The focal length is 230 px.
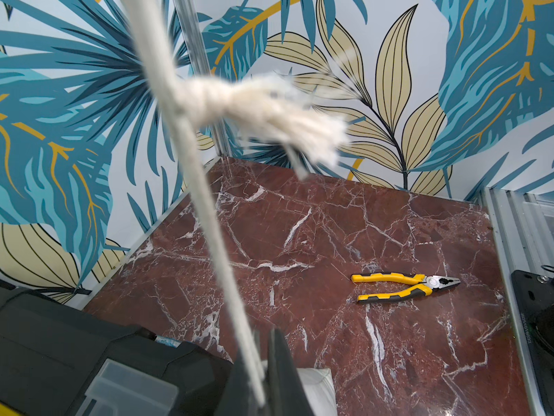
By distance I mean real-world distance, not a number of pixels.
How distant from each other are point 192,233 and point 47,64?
15.00 inches

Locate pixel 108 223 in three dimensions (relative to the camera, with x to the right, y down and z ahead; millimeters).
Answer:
(-379, 32, 499)

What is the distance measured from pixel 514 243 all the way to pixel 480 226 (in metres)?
0.06

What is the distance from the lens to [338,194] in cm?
61.2

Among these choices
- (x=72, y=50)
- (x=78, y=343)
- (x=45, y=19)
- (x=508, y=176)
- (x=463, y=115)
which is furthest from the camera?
(x=508, y=176)

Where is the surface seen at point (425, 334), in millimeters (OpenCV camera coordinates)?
(233, 187, 385)

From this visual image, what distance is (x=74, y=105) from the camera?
0.40 meters

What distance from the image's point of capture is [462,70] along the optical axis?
0.46m

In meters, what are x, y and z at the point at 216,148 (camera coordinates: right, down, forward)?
(-0.212, -0.194, 0.796)

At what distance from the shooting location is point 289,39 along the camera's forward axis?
20.81 inches

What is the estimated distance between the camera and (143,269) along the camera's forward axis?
19.54 inches

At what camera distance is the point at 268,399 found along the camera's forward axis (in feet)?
0.23

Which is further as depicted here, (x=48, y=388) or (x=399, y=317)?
(x=399, y=317)

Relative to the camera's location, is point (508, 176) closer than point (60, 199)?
No

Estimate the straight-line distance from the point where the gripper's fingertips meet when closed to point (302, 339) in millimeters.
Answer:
333

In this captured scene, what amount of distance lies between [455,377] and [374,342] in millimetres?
107

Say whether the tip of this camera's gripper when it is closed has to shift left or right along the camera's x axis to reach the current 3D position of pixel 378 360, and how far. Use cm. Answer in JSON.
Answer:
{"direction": "right", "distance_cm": 15.9}

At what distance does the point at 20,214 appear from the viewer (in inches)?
14.09

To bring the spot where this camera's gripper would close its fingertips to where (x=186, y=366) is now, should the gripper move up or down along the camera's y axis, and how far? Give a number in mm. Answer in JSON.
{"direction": "down", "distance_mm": 88}

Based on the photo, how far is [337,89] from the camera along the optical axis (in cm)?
55.9

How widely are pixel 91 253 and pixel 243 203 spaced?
354 mm

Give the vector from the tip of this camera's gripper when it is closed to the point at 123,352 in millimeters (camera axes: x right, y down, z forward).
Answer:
(-145, 82, 124)

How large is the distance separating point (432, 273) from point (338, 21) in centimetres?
49.6

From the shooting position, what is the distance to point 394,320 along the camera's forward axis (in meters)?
0.40

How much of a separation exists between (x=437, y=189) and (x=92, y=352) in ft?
2.46

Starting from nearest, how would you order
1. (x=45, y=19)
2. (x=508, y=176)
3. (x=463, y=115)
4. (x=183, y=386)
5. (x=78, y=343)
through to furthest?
(x=183, y=386) < (x=78, y=343) < (x=45, y=19) < (x=463, y=115) < (x=508, y=176)

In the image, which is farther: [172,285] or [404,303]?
[172,285]
